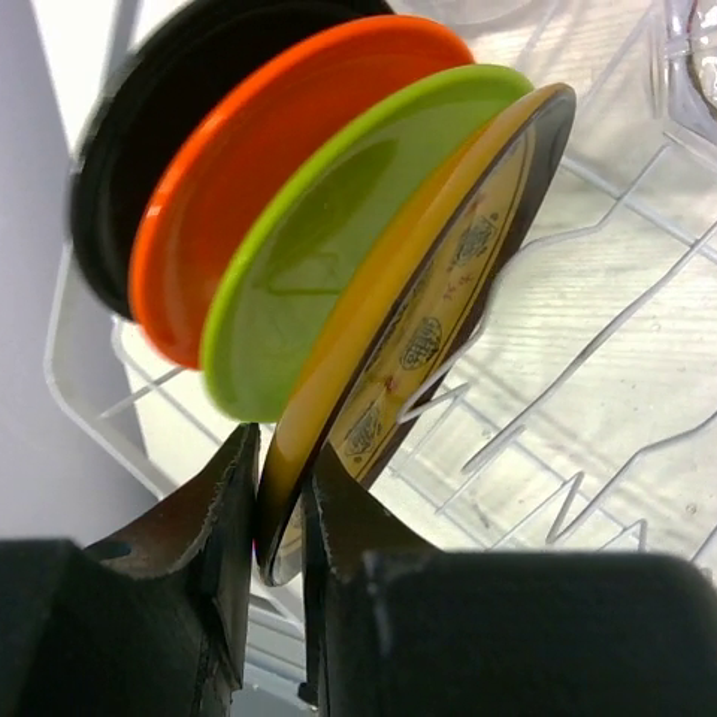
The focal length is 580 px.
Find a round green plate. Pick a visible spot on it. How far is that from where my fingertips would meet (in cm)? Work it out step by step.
Where the fingertips would meet: at (277, 459), depth ≈ 14.8 cm
Round green plate: at (298, 257), depth ≈ 17.5 cm
Forward = object depth - fingertip depth = 17.5 - 14.8 = 2.7 cm
Right of the fingertips ≈ 0.5 cm
Down from the fingertips ≈ -5.6 cm
Total distance = √(forward² + right² + down²) = √(2.7² + 0.5² + (-5.6)²) = 6.2 cm
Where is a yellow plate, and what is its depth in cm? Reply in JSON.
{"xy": [424, 242], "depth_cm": 11.8}
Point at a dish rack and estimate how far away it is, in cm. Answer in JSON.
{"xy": [604, 414], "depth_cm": 26.0}
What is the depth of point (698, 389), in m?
0.235
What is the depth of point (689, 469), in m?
0.249
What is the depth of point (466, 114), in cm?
16.2
